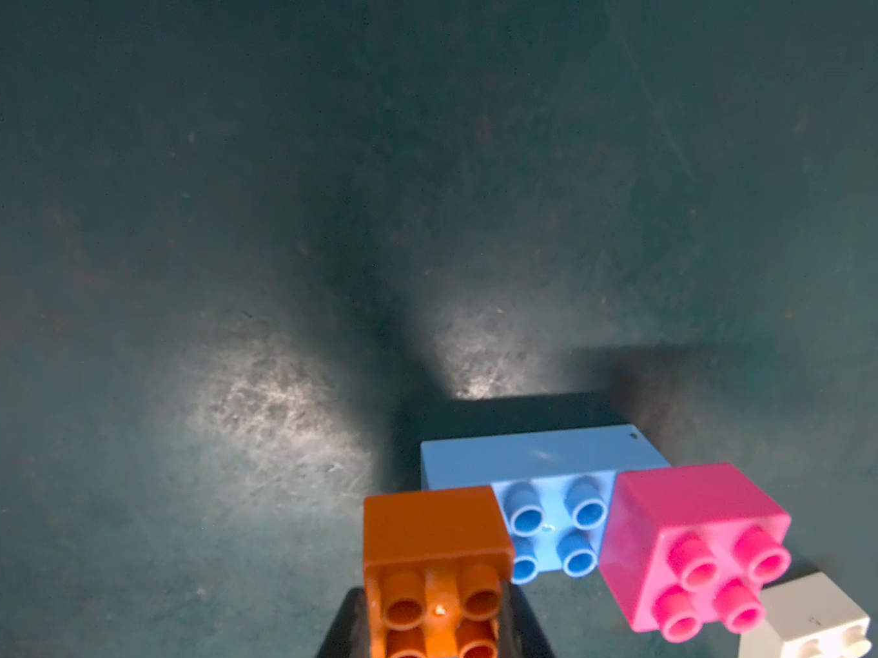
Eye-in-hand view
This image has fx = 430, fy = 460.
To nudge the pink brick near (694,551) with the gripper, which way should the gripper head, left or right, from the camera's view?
right
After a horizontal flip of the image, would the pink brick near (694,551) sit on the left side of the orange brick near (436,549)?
yes
